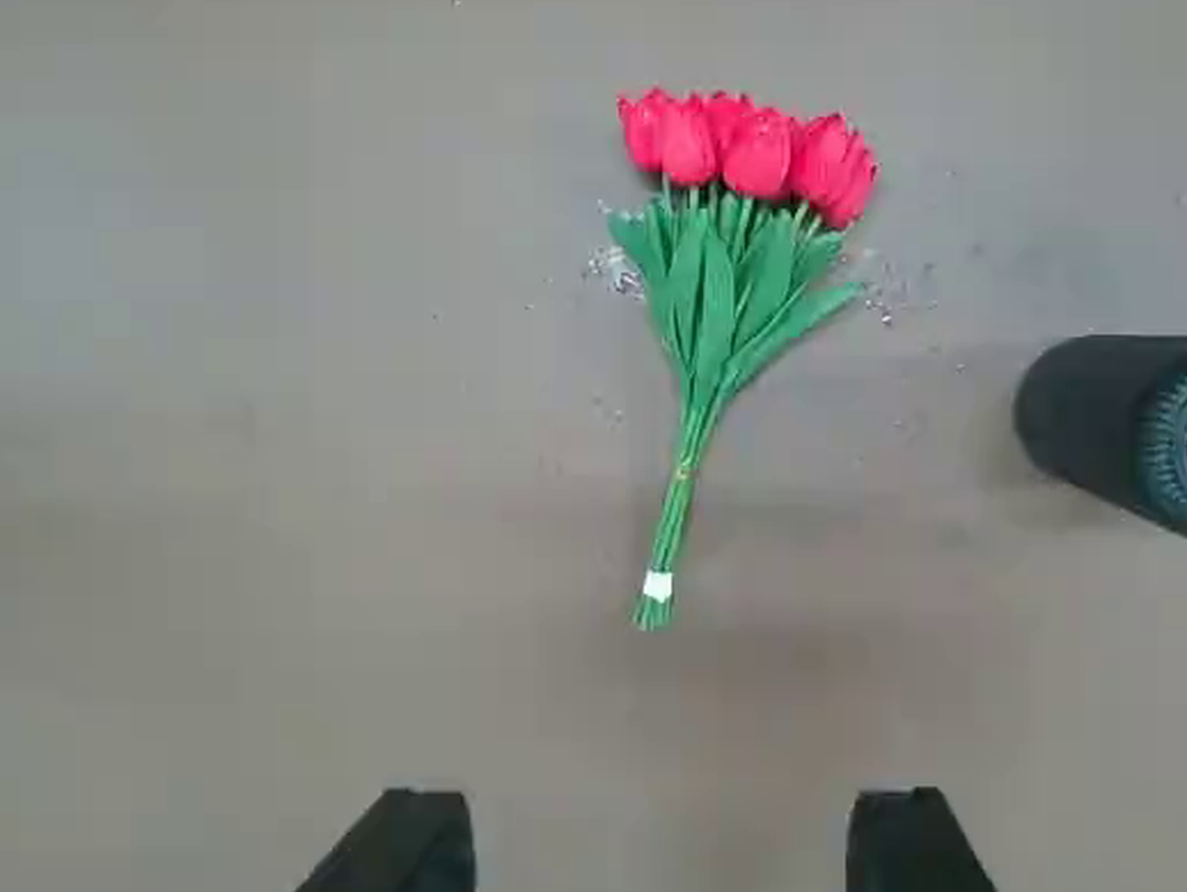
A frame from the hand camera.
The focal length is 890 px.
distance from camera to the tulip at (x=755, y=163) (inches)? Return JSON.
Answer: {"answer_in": 20.5}
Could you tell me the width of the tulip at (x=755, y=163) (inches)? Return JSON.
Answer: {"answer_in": 1.5}
